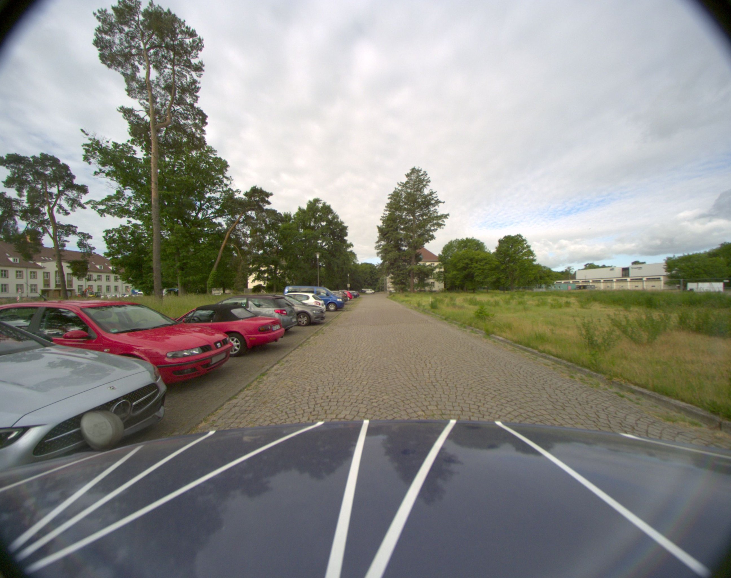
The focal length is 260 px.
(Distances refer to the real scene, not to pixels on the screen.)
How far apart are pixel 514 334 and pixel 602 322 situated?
20.2ft

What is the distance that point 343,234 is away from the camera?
69.8 meters

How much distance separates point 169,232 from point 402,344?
47.7 metres

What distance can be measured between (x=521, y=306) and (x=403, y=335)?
13.5 m

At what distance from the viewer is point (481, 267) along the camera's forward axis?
58818 mm

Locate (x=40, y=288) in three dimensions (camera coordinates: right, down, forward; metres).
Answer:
(-94.62, -1.02, 74.46)

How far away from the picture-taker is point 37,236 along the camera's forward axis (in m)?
36.9

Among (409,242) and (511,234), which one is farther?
(409,242)

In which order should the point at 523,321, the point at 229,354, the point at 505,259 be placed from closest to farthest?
the point at 229,354 < the point at 523,321 < the point at 505,259

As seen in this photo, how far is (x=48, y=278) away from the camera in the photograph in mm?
76344

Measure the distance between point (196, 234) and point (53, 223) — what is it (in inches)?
759

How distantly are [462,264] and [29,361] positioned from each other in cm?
6607

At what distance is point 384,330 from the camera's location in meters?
10.6

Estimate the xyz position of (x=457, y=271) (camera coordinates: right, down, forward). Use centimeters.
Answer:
(2255, -512, 6378)

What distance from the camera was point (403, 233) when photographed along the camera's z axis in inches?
2312

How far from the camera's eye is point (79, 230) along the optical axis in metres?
39.2

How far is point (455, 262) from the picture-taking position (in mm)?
67674

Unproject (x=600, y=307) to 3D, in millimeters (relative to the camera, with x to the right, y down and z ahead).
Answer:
(15818, 1079, 17415)

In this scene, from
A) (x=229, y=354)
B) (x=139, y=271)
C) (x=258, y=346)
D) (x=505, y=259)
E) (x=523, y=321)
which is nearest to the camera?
(x=229, y=354)

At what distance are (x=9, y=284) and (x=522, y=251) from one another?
12597 centimetres

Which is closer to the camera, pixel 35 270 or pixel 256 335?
pixel 256 335

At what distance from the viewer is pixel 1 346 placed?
2860 millimetres

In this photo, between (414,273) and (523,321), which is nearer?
(523,321)
